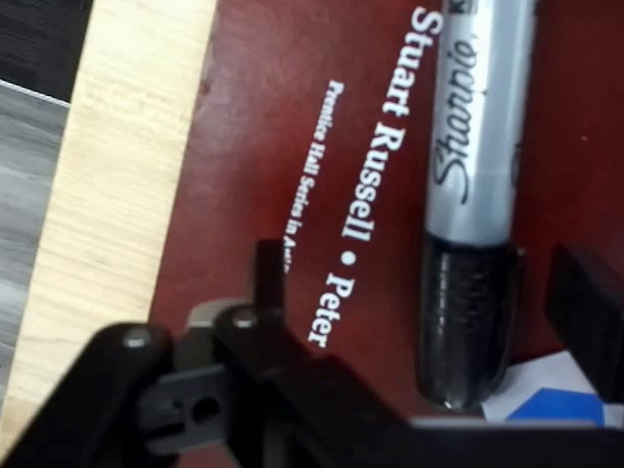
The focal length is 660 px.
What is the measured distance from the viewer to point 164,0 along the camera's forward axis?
0.661 feet

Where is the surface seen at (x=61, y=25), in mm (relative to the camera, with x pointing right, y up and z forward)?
(-398, 331, 1034)

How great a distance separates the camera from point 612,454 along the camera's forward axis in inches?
3.67

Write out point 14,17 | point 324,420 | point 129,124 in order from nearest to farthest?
point 324,420, point 129,124, point 14,17

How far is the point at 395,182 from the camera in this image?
17.9cm

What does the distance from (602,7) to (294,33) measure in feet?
0.247

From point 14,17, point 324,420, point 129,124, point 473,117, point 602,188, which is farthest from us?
point 14,17

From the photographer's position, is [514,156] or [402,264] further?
[402,264]

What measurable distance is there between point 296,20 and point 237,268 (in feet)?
0.232

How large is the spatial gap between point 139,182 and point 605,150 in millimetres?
142

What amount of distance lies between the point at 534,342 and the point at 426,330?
3.7cm

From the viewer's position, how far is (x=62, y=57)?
105.2 cm

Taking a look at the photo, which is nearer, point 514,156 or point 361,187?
point 514,156

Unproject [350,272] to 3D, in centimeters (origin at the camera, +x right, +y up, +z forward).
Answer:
(1.1, -1.1, 18.9)

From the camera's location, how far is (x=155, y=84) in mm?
210

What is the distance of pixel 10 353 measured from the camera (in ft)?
4.107

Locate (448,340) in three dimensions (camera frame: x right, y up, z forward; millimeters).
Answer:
(34, -27, 169)

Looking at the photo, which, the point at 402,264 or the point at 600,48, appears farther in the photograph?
the point at 402,264

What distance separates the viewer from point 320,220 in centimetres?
18.4

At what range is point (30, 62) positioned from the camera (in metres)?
1.057

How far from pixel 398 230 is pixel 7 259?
1.151m

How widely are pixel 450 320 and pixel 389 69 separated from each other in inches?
2.58

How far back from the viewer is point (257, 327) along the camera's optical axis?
11.9 cm
